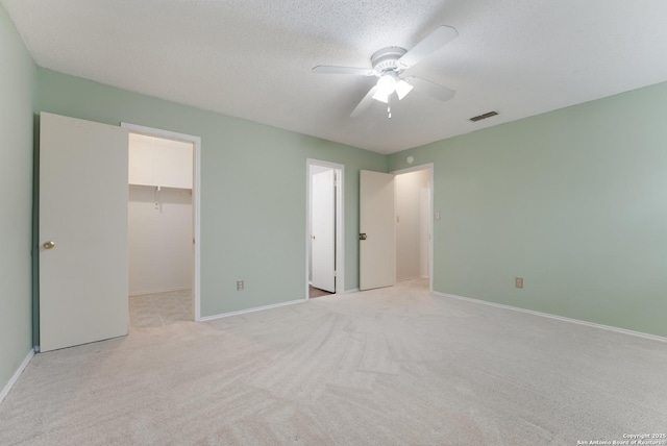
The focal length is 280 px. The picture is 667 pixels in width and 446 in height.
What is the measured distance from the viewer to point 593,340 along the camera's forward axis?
2627mm

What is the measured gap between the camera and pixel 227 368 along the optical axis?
209cm

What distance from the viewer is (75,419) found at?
152 centimetres

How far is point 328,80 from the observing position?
2582 millimetres

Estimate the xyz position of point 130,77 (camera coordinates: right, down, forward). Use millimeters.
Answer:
(-1841, -1320, 2574)

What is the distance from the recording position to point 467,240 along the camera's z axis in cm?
412

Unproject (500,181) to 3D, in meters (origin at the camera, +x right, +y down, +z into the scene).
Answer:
(2.24, -0.55, 3.79)

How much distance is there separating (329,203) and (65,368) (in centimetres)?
359

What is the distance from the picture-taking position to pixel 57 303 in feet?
7.82

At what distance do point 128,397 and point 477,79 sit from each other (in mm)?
3609

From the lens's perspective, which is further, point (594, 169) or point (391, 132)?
point (391, 132)

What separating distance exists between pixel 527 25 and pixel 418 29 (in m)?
0.72

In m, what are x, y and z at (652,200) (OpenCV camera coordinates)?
(3.05, -0.21, 2.70)

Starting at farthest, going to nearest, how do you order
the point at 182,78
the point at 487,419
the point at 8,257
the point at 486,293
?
the point at 486,293, the point at 182,78, the point at 8,257, the point at 487,419

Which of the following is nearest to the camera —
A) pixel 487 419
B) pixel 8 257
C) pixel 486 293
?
pixel 487 419

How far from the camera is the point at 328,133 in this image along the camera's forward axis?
4098mm

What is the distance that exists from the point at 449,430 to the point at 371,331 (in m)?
1.40

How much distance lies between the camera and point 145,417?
155cm

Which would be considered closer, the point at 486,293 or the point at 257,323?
the point at 257,323

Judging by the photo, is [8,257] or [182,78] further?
[182,78]

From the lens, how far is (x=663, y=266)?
2.64 m

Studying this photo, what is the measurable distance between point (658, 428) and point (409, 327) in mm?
1727

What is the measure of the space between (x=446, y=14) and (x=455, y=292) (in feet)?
11.7
